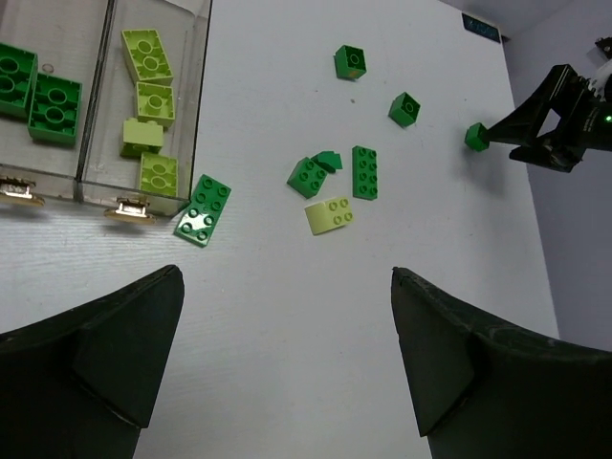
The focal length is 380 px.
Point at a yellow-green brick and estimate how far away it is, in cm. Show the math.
Pixel: (332, 214)
Edges: (309, 221), (350, 208)
Apparent size = √((350 − 309)² + (221 − 208)²) = 43 px
Real size ≈ 5.0 cm
Depth = focal length × real size ÷ apparent size = 380 × 5.0 ÷ 43 = 44.2 cm
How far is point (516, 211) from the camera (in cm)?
63.3
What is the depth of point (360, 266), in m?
0.45
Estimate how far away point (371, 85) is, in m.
0.51
